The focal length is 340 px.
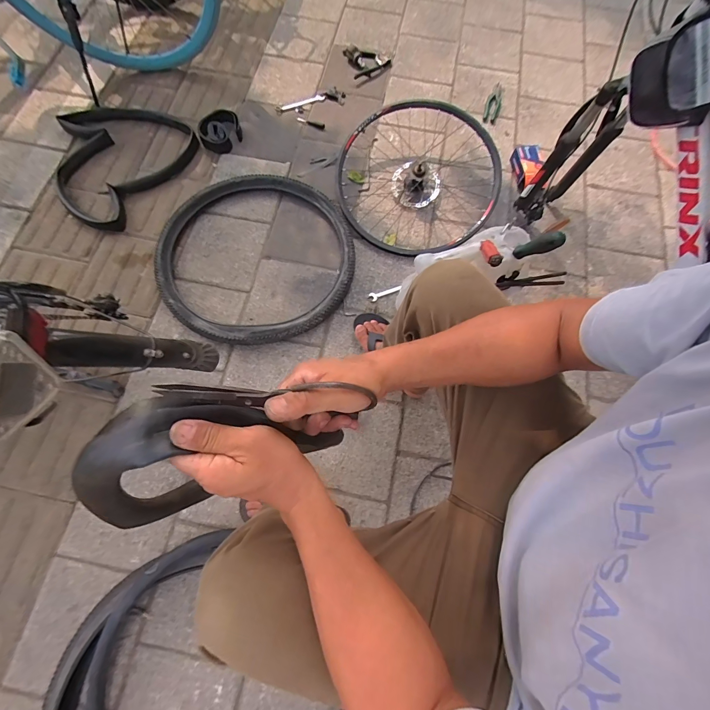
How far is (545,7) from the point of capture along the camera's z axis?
1.344 meters

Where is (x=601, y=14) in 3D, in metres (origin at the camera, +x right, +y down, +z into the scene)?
(0.884, -1.219, 1.220)

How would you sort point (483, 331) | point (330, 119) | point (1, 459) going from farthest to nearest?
point (330, 119)
point (1, 459)
point (483, 331)

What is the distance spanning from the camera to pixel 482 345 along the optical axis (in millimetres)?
378

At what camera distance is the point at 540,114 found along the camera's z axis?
117.5cm

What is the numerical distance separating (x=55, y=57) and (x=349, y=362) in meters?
1.736

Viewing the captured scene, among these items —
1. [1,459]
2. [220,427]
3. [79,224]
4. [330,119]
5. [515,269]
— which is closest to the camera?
[220,427]

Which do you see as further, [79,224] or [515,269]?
[79,224]

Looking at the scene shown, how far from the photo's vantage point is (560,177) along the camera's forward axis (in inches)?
39.82

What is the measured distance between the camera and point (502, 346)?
376 millimetres

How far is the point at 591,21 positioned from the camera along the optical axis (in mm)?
1227

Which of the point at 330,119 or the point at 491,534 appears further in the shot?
the point at 330,119

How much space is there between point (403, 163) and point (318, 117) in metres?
0.356

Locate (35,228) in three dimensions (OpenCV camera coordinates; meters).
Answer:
(-0.956, -0.379, 1.020)

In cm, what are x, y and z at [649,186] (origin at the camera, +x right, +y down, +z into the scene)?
(97.5, -55.7, 112.9)

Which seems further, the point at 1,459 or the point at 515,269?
the point at 1,459

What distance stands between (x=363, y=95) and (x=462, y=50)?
44.4 centimetres

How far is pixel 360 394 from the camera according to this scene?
335mm

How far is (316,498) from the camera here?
1.068ft

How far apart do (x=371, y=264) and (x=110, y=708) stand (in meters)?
1.198

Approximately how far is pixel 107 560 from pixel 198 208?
3.190ft

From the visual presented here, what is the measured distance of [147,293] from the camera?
0.991m

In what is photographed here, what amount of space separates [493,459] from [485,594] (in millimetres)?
150
